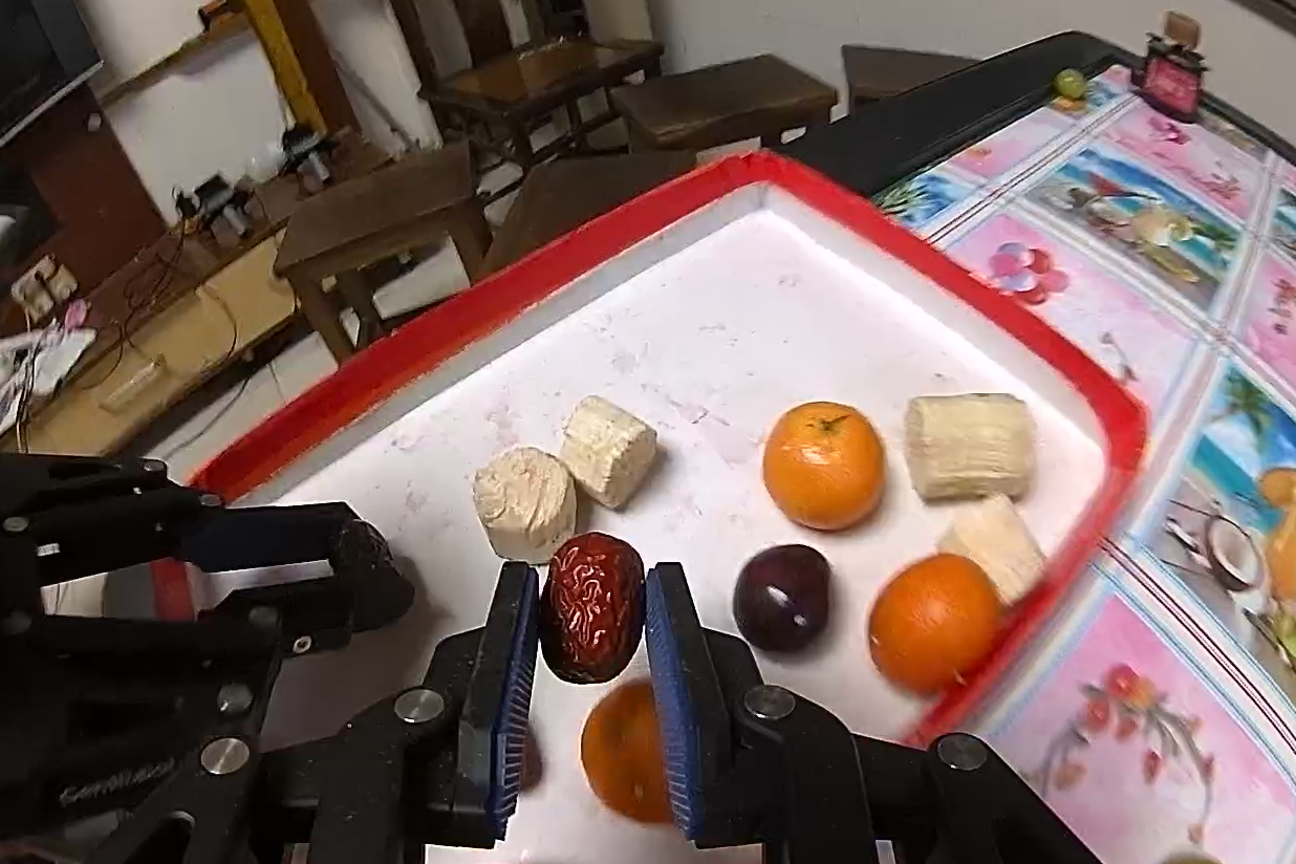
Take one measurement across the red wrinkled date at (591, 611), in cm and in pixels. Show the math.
True size ≈ 2.9 cm
Opposite edges: (590, 684), (594, 533)
Size in pixels = √((594 − 590)² + (684 − 533)²) = 151 px
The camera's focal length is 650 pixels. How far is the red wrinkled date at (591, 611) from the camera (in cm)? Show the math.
Depth = focal length × true size / size in pixels = 650 × 2.9 / 151 = 12.5 cm
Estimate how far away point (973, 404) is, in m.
0.168
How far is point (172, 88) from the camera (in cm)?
136.5
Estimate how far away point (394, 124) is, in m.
1.799
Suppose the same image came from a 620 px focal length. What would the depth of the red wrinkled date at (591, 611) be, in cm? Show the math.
Depth = focal length × true size / size in pixels = 620 × 2.9 / 151 = 11.9 cm
